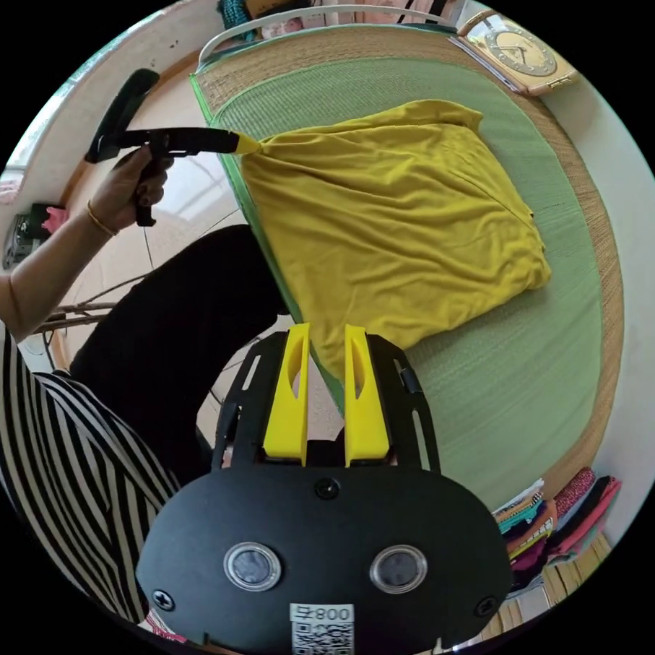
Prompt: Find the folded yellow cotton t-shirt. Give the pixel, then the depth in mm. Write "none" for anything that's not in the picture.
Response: x=398, y=226, 310 mm

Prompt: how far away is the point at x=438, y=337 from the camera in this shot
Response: 334 mm

